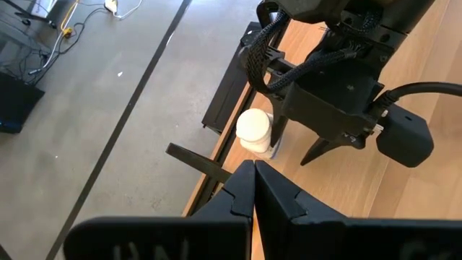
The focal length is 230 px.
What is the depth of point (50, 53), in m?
2.19
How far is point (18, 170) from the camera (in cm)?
191.3
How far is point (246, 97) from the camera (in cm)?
39.1
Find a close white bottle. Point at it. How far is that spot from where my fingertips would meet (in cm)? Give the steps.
Where the fingertips would meet: at (254, 173), depth ~ 11.0 cm
Close white bottle: at (254, 123), depth ~ 25.3 cm
Ahead = object depth - fingertip depth = 25.3 - 11.0 = 14.3 cm
Right of the fingertips ~ 1.3 cm
Down from the fingertips ~ -2.8 cm
Distance = sqrt(ahead**2 + right**2 + down**2) = sqrt(14.3**2 + 1.3**2 + (-2.8)**2) = 14.6 cm
